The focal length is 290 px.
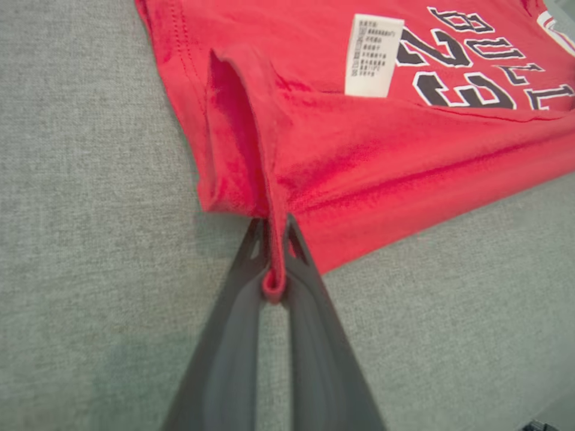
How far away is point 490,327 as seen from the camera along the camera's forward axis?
0.17m

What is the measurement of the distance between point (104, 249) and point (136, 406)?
5.8cm

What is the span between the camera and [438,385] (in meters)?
0.15

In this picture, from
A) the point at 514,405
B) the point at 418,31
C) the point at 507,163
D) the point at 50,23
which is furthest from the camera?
the point at 418,31

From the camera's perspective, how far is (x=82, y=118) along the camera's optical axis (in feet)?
0.37

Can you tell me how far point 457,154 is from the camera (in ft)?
0.60

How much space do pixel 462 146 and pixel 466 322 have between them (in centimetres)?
10.2

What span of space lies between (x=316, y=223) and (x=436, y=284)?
0.242 feet

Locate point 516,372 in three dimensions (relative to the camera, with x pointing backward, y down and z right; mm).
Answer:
(-172, 89, 130)

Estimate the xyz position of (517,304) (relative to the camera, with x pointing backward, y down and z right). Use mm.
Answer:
(-180, 52, 135)

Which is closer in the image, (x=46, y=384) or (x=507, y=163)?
(x=46, y=384)

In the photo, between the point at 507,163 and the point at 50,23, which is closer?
the point at 50,23

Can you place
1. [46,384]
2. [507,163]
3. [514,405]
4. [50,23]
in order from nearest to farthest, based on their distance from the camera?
1. [46,384]
2. [50,23]
3. [514,405]
4. [507,163]

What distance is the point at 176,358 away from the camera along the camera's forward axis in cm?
10.7

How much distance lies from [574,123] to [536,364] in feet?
0.61

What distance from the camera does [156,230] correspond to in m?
0.11

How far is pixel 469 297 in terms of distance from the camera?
0.543ft

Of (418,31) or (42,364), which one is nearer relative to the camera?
(42,364)

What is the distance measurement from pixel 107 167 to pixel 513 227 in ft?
0.76

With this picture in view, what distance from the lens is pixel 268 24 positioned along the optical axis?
0.536ft

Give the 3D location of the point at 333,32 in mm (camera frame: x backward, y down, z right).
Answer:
(-182, -117, 29)

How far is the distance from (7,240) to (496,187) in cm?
25.4

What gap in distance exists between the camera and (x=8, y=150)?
10.1 cm
